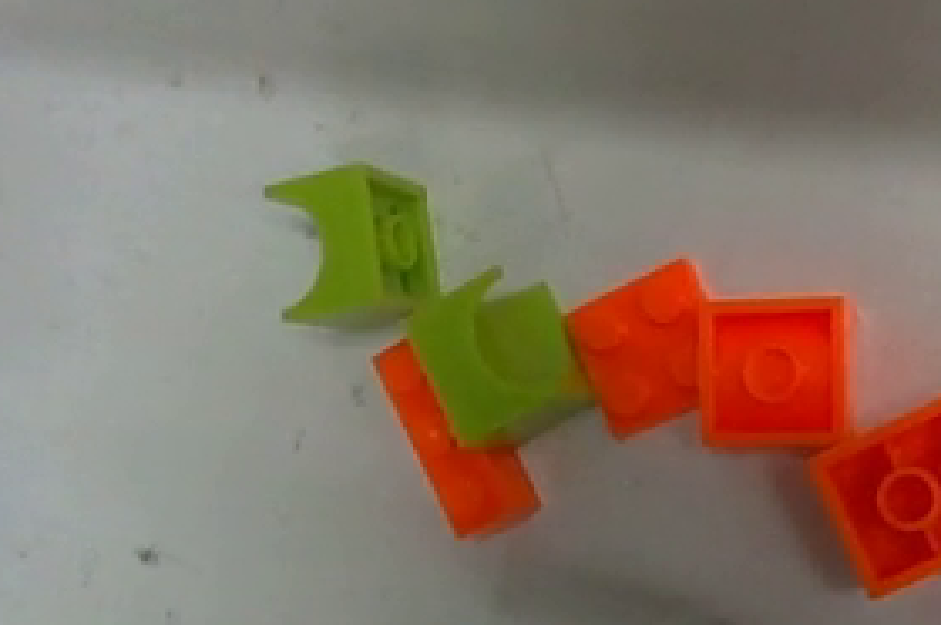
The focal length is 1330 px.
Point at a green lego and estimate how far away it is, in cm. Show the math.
Location: (367, 213)
Opposite edges: (343, 166), (364, 322)
Apparent span = √((364 - 343)² + (322 - 166)²) = 157 px
Physical span ≈ 1.7 cm
Depth = focal length × physical span / apparent span = 1330 × 1.7 / 157 = 14.4 cm
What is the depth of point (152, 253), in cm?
17.2
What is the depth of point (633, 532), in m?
0.156
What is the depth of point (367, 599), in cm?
16.6
